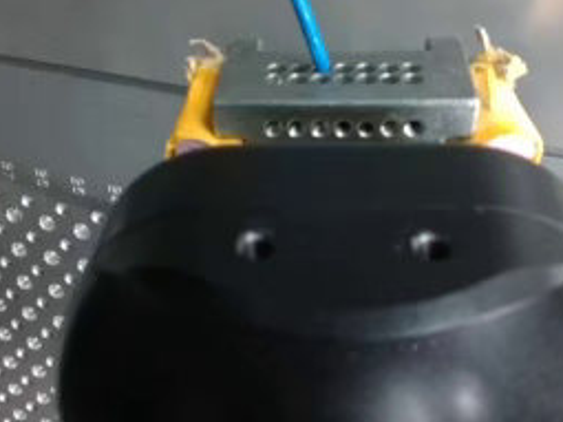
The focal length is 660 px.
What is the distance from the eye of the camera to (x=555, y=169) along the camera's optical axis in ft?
0.775

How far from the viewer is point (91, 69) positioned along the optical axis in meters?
0.291

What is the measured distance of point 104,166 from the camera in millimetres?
311

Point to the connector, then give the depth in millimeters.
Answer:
(345,113), 115 millimeters

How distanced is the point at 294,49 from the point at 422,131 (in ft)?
0.480

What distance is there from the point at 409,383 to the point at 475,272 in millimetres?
15

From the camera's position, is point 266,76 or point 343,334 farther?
point 266,76

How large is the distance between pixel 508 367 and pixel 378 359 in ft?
0.047

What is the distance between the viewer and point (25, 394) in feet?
1.331

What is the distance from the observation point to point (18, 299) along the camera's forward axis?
1.221 ft

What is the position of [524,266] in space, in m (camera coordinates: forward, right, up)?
(0.073, 0.027, -0.006)

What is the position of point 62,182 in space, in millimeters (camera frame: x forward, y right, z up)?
(324, -105, 14)

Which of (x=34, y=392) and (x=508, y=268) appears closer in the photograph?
(x=508, y=268)

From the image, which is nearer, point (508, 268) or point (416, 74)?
point (508, 268)

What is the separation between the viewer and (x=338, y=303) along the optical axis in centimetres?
7.0

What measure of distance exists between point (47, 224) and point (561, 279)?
0.307m

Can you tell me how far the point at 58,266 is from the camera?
1.150ft

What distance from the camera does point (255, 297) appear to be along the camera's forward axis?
0.235 ft
